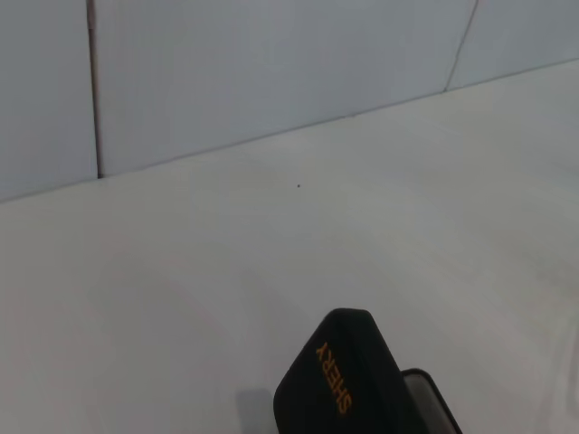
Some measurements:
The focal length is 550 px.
Distance of the point at (536, 273) from the lens (meters)? Round it. Tell me briefly.
About 0.39 metres from the camera.

Work out whether the point at (544, 285) or the point at (318, 109) is the more distant one. Tell me briefly.
the point at (318, 109)

From the camera, how far is the point at (450, 190) (meters)? Round it. Tell me briefly.
The camera is 0.46 metres from the point at (450, 190).

For this image, determine the depth of the point at (403, 87). Use meters. Round it. Tell me briefly.
Maybe 0.57 metres.

Where along the depth axis is the point at (347, 163), counting from the camera (meters)? Round it. Tell me briefly.
The point at (347, 163) sits about 0.47 metres away.

Determine the distance from the point at (544, 285) to the point at (347, 163). Use meters. Round it. Tell me briefly.
Roughly 0.18 metres.

I'm wondering how far the point at (318, 109) is from the point at (536, 273). Use meters. Round it. Tell me briefly.
The distance is about 0.23 metres.

